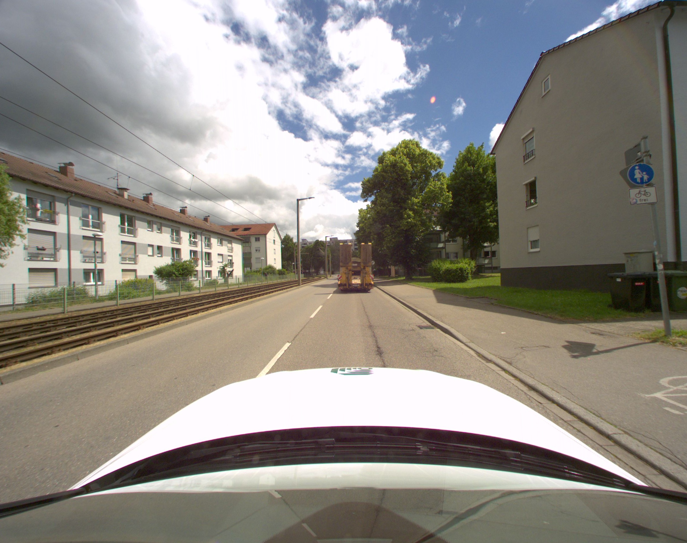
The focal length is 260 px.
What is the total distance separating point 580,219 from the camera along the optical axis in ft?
37.3

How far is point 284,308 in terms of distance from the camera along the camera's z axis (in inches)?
427

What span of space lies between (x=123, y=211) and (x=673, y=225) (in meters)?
37.1

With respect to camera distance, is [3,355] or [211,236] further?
[211,236]

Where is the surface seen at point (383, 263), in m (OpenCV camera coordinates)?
(7.56, -1.44, 55.02)

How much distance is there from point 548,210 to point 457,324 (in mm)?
10940

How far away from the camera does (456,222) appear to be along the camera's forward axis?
29052mm

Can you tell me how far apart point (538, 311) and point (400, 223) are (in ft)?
73.2

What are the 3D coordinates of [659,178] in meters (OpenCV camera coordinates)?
(10.17, -2.96, 8.40)

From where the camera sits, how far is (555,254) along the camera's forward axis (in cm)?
1280

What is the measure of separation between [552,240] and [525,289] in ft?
8.92

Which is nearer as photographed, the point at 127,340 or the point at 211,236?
the point at 127,340

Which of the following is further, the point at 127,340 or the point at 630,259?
the point at 630,259

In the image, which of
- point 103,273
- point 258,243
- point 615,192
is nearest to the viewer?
point 615,192

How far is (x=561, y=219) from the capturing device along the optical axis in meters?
12.4

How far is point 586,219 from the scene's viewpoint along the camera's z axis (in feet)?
36.2

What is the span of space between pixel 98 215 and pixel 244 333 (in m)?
27.1

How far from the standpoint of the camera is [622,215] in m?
9.55

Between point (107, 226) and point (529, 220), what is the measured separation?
33836 millimetres

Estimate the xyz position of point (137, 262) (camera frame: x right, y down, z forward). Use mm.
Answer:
(-21969, -815, 26747)

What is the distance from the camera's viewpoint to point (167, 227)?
31.2m

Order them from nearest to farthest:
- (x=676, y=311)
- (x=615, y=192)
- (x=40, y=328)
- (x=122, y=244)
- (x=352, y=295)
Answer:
1. (x=676, y=311)
2. (x=40, y=328)
3. (x=615, y=192)
4. (x=352, y=295)
5. (x=122, y=244)

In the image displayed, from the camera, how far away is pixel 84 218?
71.1ft
